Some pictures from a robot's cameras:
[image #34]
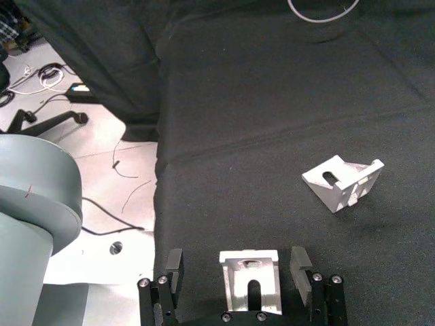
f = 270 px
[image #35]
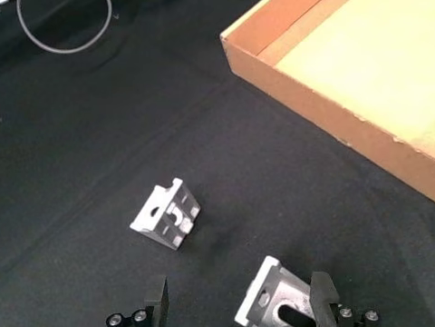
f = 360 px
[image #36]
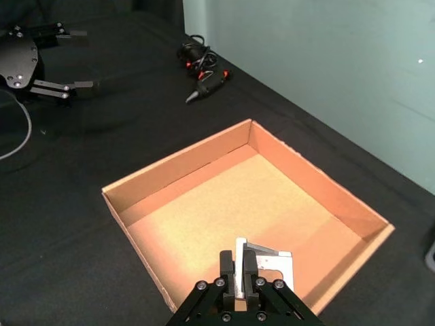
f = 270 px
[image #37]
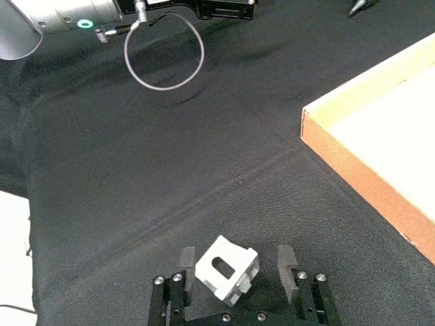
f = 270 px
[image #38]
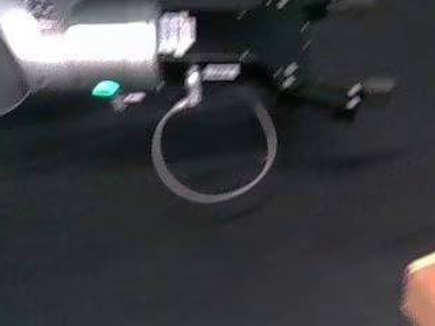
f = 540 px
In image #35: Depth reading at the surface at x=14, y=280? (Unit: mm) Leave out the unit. 255
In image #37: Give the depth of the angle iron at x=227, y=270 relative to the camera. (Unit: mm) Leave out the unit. 198
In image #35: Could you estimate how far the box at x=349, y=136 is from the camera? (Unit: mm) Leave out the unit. 237
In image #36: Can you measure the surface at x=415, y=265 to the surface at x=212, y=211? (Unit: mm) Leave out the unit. 216
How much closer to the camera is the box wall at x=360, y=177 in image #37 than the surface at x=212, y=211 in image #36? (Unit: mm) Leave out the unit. 94
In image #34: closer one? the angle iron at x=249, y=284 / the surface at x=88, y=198 angle iron at x=249, y=284
